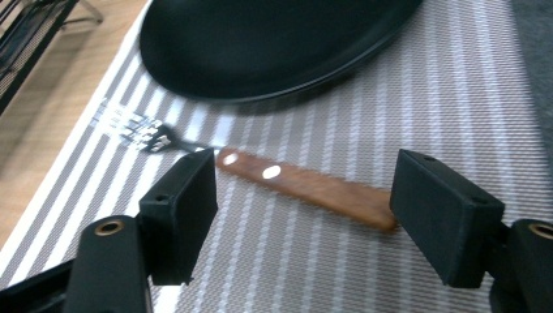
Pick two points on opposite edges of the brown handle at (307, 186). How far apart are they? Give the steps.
True span ≈ 1.4 cm
Edges: (303, 200), (313, 171)
Apparent span = √((313 − 303)² + (200 − 171)²) = 31 px
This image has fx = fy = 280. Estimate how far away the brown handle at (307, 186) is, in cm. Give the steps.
Distance = focal length × true span ÷ apparent span = 280 × 1.4 ÷ 31 = 12.6 cm
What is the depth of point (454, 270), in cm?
7.0
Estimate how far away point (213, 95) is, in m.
0.161
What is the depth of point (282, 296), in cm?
12.4
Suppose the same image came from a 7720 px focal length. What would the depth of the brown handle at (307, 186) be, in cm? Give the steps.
Distance = focal length × true span ÷ apparent span = 7720 × 1.4 ÷ 31 = 348.6 cm
